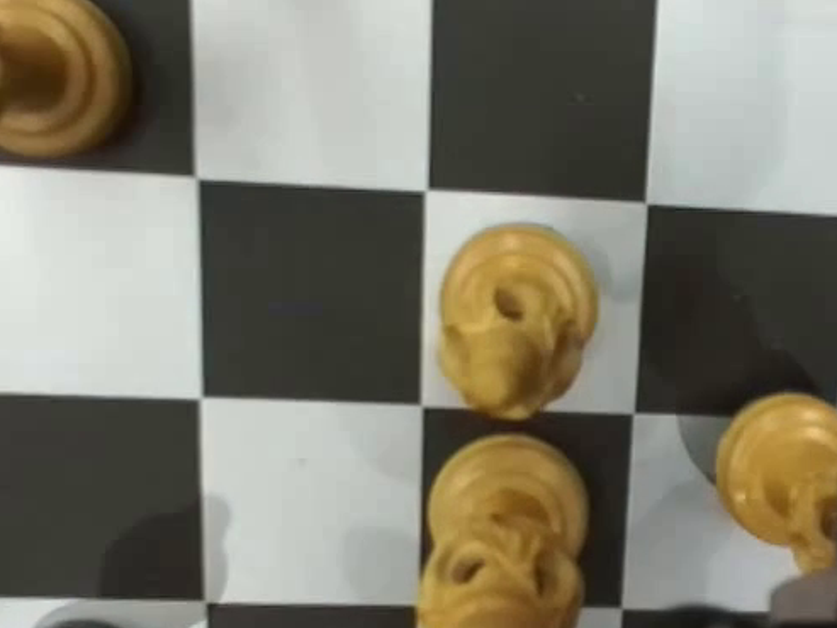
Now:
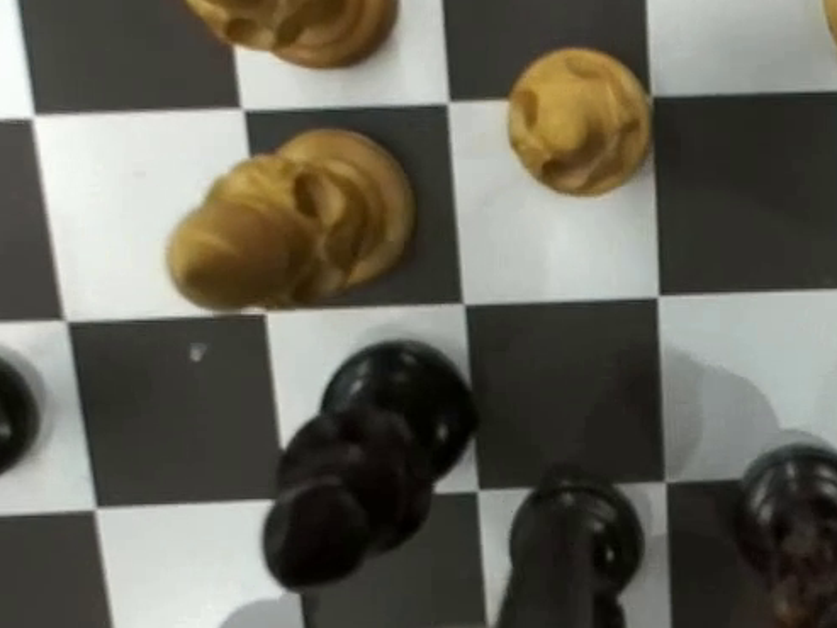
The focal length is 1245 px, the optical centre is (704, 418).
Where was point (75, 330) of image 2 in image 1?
[214, 611]
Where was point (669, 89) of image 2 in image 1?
out of view
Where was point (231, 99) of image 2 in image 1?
[412, 394]
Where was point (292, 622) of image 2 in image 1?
out of view
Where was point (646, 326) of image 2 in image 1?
out of view
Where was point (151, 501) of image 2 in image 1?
out of view
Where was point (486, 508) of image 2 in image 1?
out of view
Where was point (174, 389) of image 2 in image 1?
out of view
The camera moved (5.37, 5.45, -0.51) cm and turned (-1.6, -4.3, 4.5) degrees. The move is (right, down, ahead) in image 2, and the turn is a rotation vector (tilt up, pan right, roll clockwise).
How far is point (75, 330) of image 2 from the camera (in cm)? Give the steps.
Match in image 1: (214, 611)
Lens distortion: small
With the camera's turn undone = (214, 611) rotated by (1.6, 4.3, -4.5) degrees = (335, 604)
Parallax in y = 604 - 330 = 274 px
Pixels from centre = 604 - 418 = 186 px
Depth = (focal length * move down - pixels from centre * move ahead) / parallax = (1245 * 5.45 - 186 * (-0.51)) / 274 = (6785.25 - (-94.86)) / 274 = 6880.11 / 274 = 25.1 cm
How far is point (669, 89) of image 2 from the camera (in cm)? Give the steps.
Match in image 1: out of view, so can't triangulate
Depth by eye ≈ 24.3 cm
